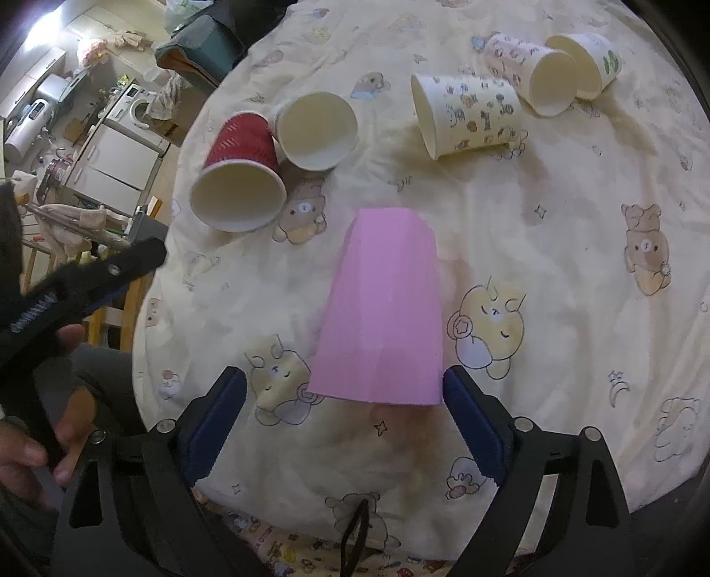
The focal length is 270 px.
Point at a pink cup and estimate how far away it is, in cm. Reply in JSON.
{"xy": [382, 310], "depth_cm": 11.3}
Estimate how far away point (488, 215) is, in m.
0.16
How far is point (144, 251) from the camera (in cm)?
11.8
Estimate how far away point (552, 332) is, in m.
0.12
